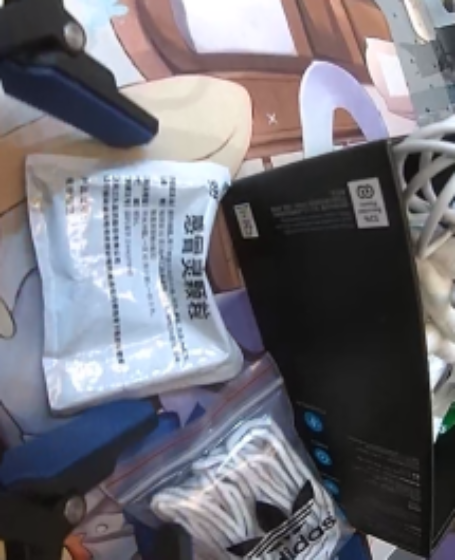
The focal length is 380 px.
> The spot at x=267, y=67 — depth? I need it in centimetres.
15.4
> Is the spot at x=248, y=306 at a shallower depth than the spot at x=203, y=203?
no
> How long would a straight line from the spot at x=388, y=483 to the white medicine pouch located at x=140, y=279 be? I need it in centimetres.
12.2
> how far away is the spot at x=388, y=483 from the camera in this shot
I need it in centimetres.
12.6
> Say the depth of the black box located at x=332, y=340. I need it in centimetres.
12.2
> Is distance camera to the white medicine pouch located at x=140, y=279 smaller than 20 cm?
yes
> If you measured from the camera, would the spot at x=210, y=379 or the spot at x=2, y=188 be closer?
spot at x=2, y=188
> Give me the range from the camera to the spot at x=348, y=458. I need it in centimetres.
14.1
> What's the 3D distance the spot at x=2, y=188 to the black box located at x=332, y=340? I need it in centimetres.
11.5
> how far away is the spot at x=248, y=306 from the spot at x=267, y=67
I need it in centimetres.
10.8
